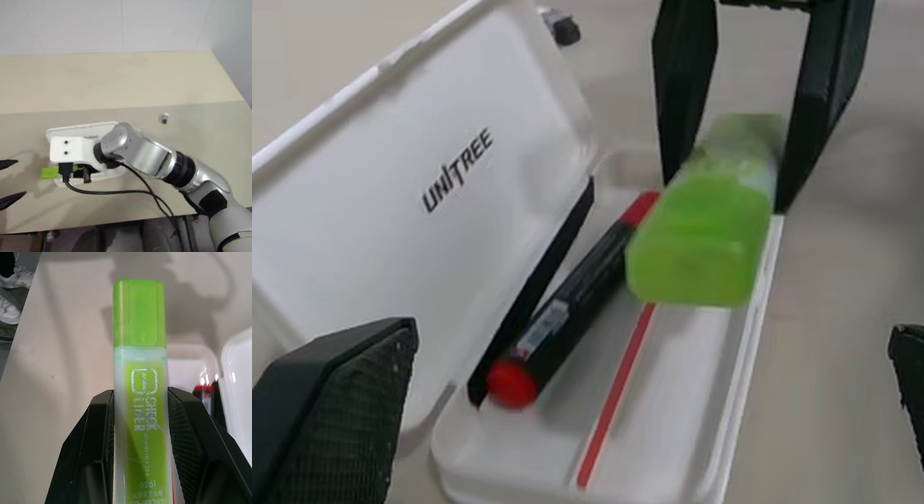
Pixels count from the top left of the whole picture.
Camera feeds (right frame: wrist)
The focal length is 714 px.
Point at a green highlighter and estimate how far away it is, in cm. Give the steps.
Position in the image: (709, 218)
Edge pixels: (661, 195), (769, 222)
Size in pixels = sqrt((769 - 661)**2 + (222 - 195)**2) = 111 px
True size ~ 2.8 cm
Distance from the camera = focal length * true size / size in pixels = 714 * 2.8 / 111 = 18.0 cm
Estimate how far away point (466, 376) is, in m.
0.224
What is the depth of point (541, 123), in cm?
30.3
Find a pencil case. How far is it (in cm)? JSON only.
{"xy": [717, 427], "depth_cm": 20.2}
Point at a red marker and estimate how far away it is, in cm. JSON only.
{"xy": [568, 304], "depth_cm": 24.4}
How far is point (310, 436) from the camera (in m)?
0.069
